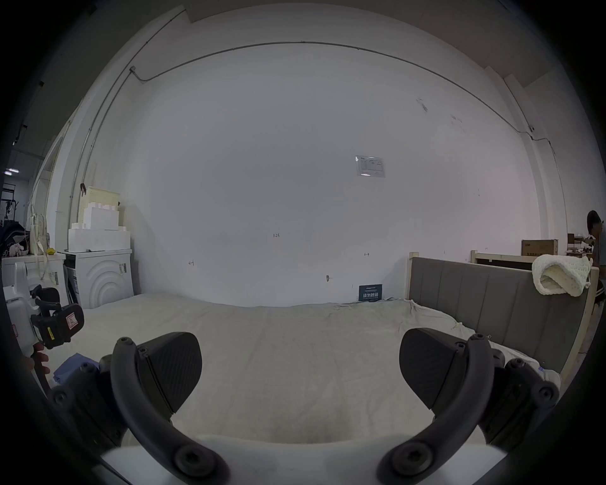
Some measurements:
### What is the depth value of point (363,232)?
Roughly 118.3cm from the viewpoint.

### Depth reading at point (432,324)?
Roughly 64.8cm.

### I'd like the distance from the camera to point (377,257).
Close to 118.5cm.

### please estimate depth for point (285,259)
It's roughly 116.7cm from the lens.

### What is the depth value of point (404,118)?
Somewhere near 119.0cm.

